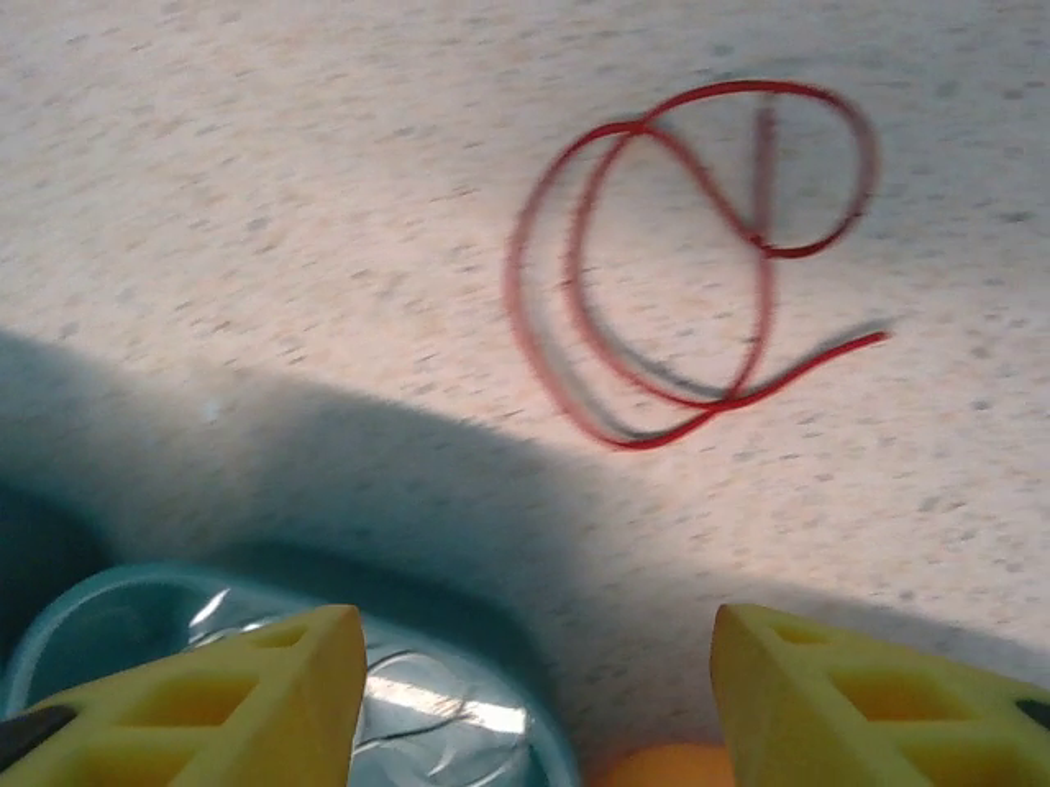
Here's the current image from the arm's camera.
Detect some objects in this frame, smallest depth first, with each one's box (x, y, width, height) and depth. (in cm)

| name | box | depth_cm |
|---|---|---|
| red string | [505, 80, 383, 371] | 21.6 |
| teal plastic container | [0, 544, 581, 243] | 22.7 |

